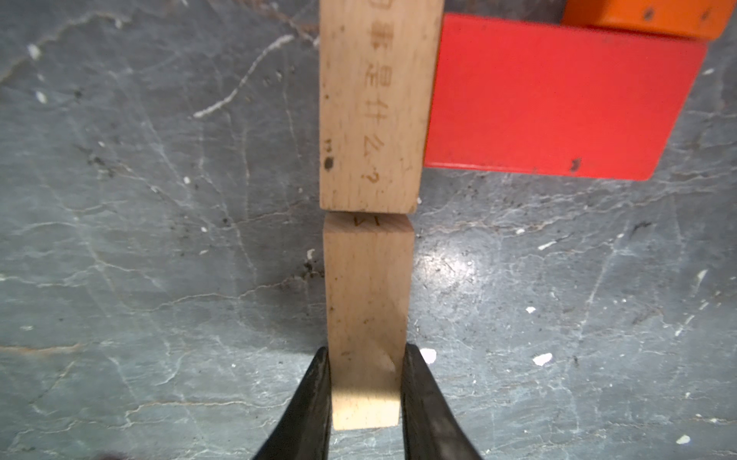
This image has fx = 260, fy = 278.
- the red block lateral offset from the fingertips: Right: 0.042 meters
- Image up/down needed from the tool axis for the red block: Up
- depth reading for the red block: 0.058 meters
